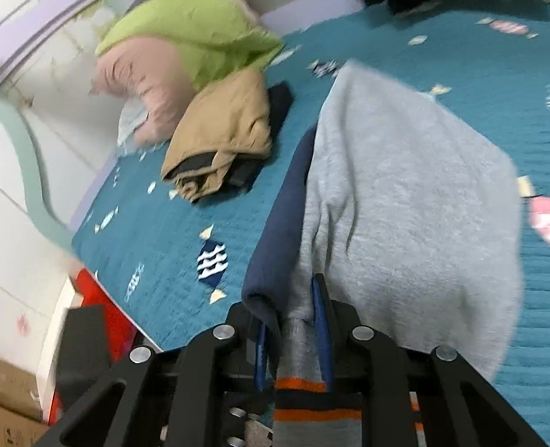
depth of the point at (233,215) relative to the point at (222,347), how much more
I need it in centimeters. Roughly is fine. Format: JSON

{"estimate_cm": 40}

depth of the point at (63,111) relative to the point at (411,360), how much more
I need it in centimeters. Roughly is fine. Format: JSON

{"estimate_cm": 85}

How far is the point at (102,252) from where the picture was taken? I need it in centimeters. Roughly is fine. Format: JSON

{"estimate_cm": 79}

What depth would a depth sensor at the camera report for the point at (241,64)? I need it in centimeters. Roughly is fine. Format: JSON

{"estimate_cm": 82}

Can you tell if the point at (210,72) is more than 100 centimetres away from the camera? Format: JSON

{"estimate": false}

